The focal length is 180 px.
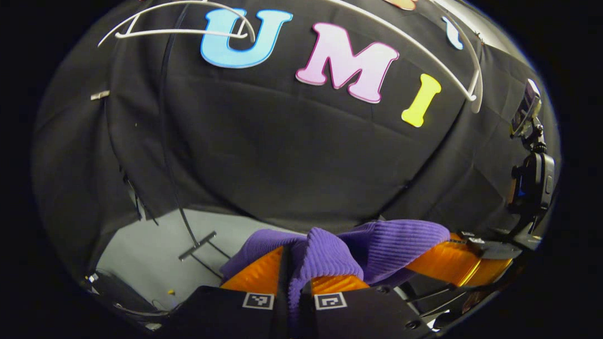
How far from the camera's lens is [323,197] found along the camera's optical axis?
0.870 m

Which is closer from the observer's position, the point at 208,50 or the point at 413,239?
the point at 413,239

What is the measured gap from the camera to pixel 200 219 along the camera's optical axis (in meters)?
0.995

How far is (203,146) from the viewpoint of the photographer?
665mm

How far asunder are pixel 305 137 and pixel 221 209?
0.672 m

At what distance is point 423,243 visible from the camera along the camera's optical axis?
0.107 m

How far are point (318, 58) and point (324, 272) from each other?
63.3 cm

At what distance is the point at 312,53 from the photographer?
0.474 metres

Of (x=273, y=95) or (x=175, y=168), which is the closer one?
(x=273, y=95)

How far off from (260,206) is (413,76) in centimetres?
99.7

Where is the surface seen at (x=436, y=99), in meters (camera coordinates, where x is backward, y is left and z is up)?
(-0.554, -0.600, 0.342)

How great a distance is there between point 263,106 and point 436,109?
74.9 cm

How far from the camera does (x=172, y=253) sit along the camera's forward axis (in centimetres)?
78.1

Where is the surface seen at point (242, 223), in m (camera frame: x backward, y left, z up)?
(-1.046, 0.378, -0.397)

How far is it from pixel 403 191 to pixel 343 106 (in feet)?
2.114

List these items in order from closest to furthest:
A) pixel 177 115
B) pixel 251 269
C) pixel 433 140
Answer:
pixel 251 269 → pixel 177 115 → pixel 433 140

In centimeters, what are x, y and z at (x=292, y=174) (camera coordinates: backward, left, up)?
(-78.1, 3.9, -2.7)

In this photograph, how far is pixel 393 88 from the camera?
0.545 meters

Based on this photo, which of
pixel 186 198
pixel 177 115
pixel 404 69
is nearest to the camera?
pixel 404 69

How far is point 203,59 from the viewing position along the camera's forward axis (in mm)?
444

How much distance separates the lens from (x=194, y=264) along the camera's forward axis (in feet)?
2.568

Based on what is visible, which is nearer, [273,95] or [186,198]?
[273,95]

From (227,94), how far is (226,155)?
29.2 cm
